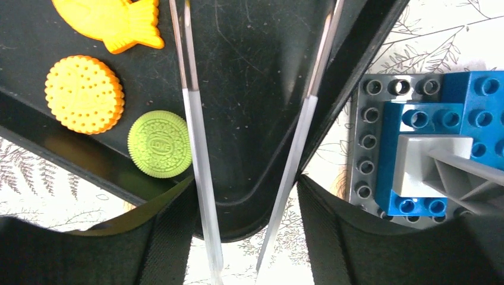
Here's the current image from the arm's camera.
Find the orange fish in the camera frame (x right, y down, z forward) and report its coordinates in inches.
[-3.0, -2.7, 5.6]
